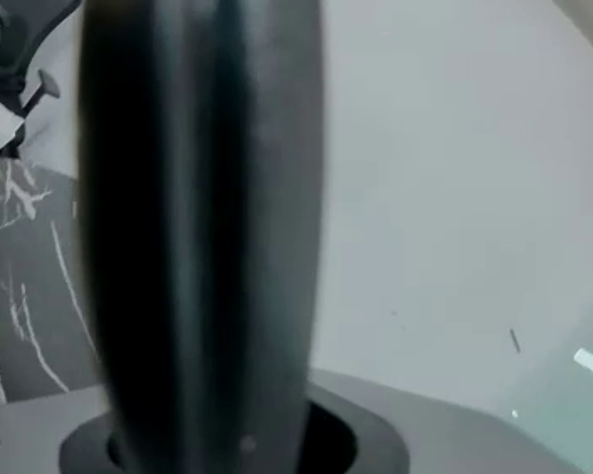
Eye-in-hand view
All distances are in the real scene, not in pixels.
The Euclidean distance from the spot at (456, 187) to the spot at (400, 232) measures 20.1 cm.
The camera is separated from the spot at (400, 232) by 66.4 cm.
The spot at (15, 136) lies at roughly 52.6 cm from the camera.
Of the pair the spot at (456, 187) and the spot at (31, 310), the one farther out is the spot at (456, 187).
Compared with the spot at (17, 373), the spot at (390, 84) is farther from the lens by 51.6 cm.
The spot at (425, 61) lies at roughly 66.8 cm from the camera.
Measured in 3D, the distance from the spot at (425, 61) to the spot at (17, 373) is 111.5 cm.
